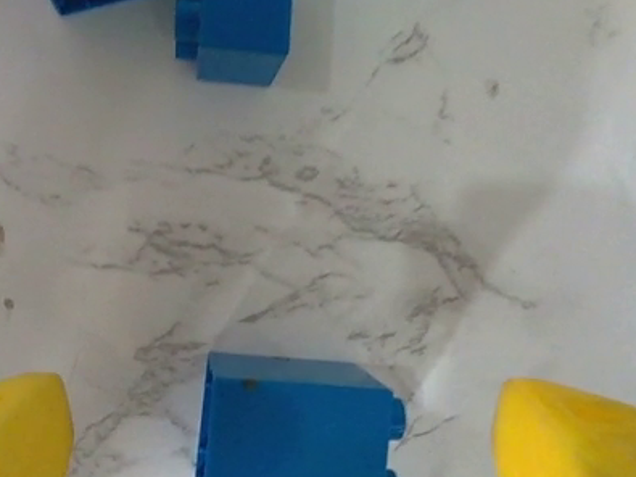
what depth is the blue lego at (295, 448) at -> Looking through the camera, the blue lego at (295, 448) is about 13.2 centimetres away.
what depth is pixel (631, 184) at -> Looking through the camera, pixel (631, 184) is about 18.4 centimetres away.
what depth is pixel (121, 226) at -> Looking through the camera, pixel (121, 226) is about 15.4 centimetres away.
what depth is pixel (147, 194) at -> Looking through the camera, pixel (147, 194) is about 15.6 centimetres away.
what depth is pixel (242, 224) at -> Looking through the camera, pixel (242, 224) is about 16.1 centimetres away.
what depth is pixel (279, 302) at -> Looking through the camera, pixel (279, 302) is about 16.3 centimetres away.
